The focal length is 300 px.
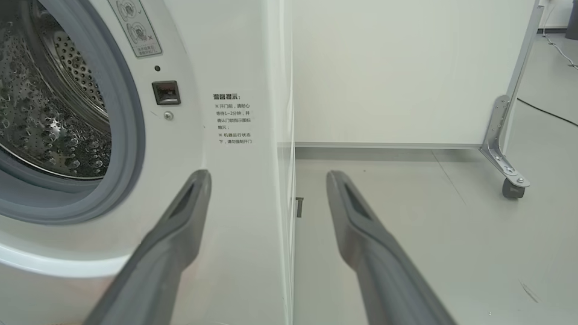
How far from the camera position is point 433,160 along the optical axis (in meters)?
1.013

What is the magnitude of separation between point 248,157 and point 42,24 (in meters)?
0.630

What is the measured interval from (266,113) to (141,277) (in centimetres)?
18.8

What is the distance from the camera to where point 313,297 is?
22.95 inches

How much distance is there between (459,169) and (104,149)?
998 millimetres

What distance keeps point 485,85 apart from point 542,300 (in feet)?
1.759

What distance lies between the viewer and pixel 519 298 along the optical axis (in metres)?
0.584

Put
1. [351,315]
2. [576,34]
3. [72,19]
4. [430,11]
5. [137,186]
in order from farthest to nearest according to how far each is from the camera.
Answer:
[576,34]
[430,11]
[351,315]
[137,186]
[72,19]

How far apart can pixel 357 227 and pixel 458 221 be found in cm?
80.3

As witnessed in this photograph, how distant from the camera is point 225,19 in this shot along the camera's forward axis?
20.3cm

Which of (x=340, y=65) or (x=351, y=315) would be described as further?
(x=340, y=65)

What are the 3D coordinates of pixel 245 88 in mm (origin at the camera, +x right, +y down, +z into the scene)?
(-34, -58, 227)

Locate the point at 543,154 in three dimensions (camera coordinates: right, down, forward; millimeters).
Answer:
(837, -26, 1038)

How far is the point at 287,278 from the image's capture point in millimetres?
379

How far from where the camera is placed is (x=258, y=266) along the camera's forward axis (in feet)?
1.096

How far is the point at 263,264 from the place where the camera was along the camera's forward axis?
332 millimetres

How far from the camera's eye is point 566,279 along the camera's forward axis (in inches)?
24.39

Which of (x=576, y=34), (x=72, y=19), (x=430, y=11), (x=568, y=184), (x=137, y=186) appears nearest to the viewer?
(x=72, y=19)

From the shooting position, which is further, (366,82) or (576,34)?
(576,34)

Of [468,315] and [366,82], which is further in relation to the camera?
[366,82]

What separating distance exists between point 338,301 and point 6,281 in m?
0.556

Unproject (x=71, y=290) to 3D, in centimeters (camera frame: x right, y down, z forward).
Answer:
(-30.4, 18.0, 36.8)

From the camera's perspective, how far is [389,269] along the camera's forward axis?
0.074 m
